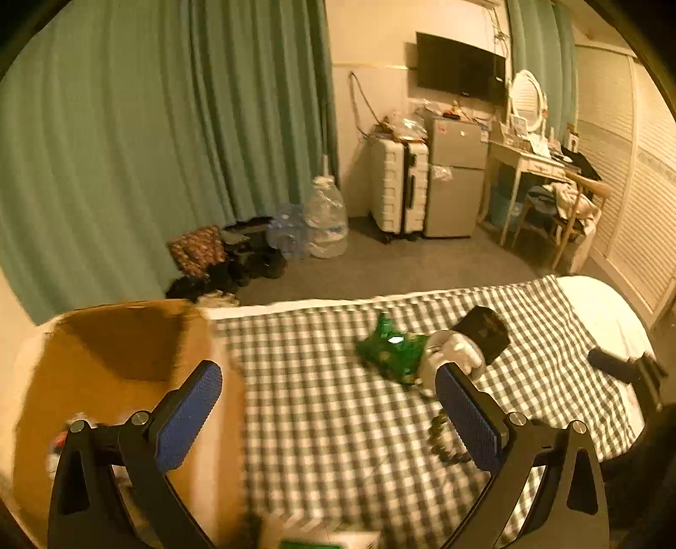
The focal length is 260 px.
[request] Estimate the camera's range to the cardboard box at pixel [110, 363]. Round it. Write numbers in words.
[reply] Twenty-five centimetres
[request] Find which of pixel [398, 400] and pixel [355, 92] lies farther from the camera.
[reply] Pixel [355, 92]
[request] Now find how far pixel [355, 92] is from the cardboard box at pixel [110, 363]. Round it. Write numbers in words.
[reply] One hundred eighty-three centimetres
